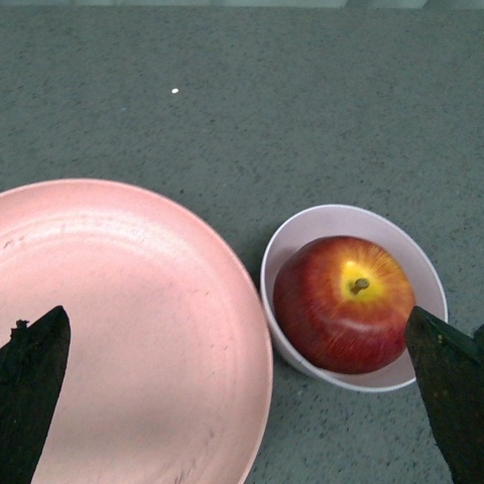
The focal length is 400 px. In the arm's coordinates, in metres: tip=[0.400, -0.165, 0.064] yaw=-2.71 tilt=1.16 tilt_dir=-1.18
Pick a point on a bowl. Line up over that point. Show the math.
Bowl: pixel (323, 221)
Spot straight below the gripper: (176, 442)
Error right in the image ≈ 0.090 m
Error up in the image ≈ 0.133 m
Image right, in the arm's axes = (cos(yaw), sin(yaw)) = (cos(-2.71), sin(-2.71)) = (-0.908, -0.418)
Image up, in the arm's axes = (-sin(yaw), cos(yaw)) = (0.418, -0.908)
Move = error right × image right + error up × image up = 0.090 × (-0.908, -0.418) + 0.133 × (0.418, -0.908) = (-0.026, -0.158) m
Target = tip + move = (0.400, -0.165) + (-0.026, -0.158) = (0.374, -0.323) m
Distance to move = √((-0.026)² + (-0.158)²) = 0.160 m
Lined up to begin with (within 0.02 m)? 0.160 ≥ 0.02, so no
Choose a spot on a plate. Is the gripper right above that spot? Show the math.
Plate: pixel (163, 402)
Spot straight below the gripper: (176, 442)
Error right in the image ≈ -0.008 m
Error up in the image ≈ 0.020 m
Image right, in the arm's axes = (cos(yaw), sin(yaw)) = (cos(-2.71), sin(-2.71)) = (-0.908, -0.418)
Image up, in the arm's axes = (-sin(yaw), cos(yaw)) = (0.418, -0.908)
Move = error right × image right + error up × image up = -0.008 × (-0.908, -0.418) + 0.020 × (0.418, -0.908) = (0.016, -0.015) m
Target = tip + move = (0.400, -0.165) + (0.016, -0.015) = (0.416, -0.180) m
Distance to move = √(0.016² + (-0.015)²) = 0.022 m
Lined up (within 0.02 m)? 0.022 ≥ 0.02, so no
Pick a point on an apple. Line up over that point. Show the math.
Apple: pixel (343, 294)
Spot straight below the gripper: (176, 442)
Error right in the image ≈ 0.080 m
Error up in the image ≈ 0.063 m
Image right, in the arm's axes = (cos(yaw), sin(yaw)) = (cos(-2.71), sin(-2.71)) = (-0.908, -0.418)
Image up, in the arm's axes = (-sin(yaw), cos(yaw)) = (0.418, -0.908)
Move = error right × image right + error up × image up = 0.080 × (-0.908, -0.418) + 0.063 × (0.418, -0.908) = (-0.046, -0.091) m
Target = tip + move = (0.400, -0.165) + (-0.046, -0.091) = (0.354, -0.256) m
Distance to move = √((-0.046)² + (-0.091)²) = 0.102 m
Lined up to begin with (within 0.02 m)? 0.102 ≥ 0.02, so no
